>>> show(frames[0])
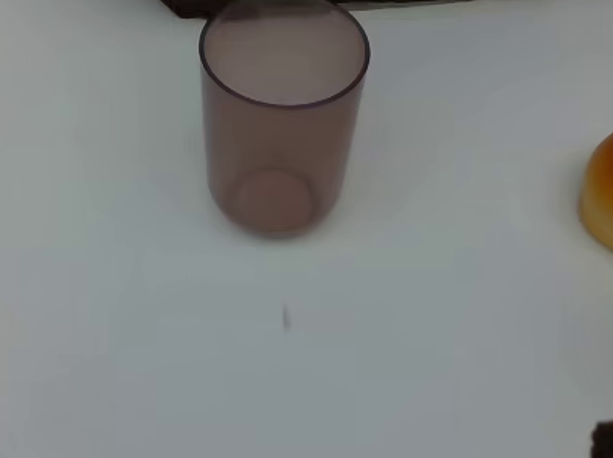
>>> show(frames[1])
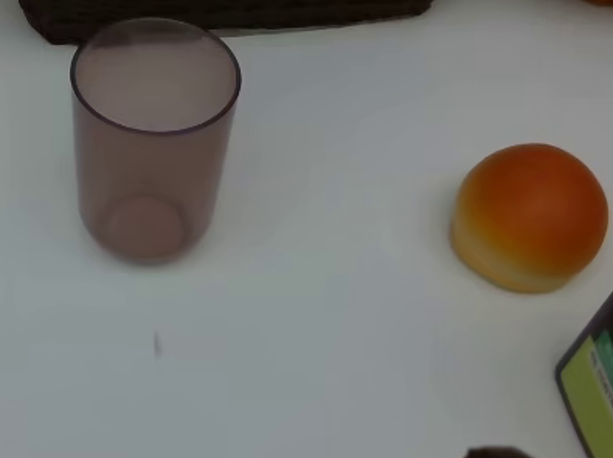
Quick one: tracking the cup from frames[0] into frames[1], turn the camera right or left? Left
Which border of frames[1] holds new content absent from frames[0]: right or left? Right
